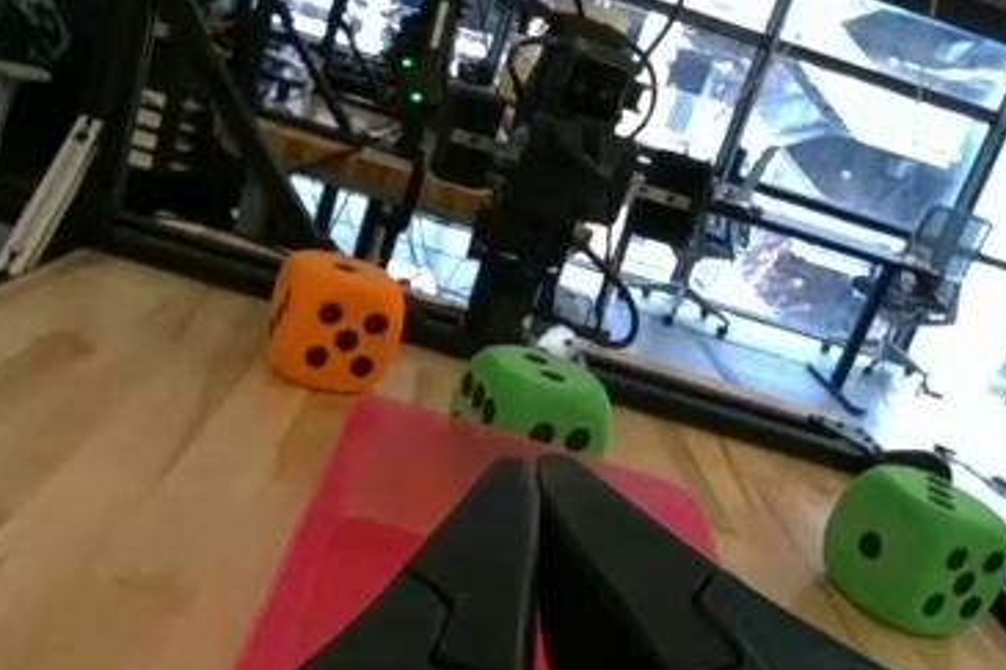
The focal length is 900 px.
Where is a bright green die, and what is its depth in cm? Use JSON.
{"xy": [916, 536], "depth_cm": 53.1}
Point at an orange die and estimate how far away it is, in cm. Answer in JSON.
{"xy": [340, 299], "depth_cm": 60.6}
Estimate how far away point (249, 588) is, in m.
0.393
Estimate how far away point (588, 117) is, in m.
0.617
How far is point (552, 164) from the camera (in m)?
0.582
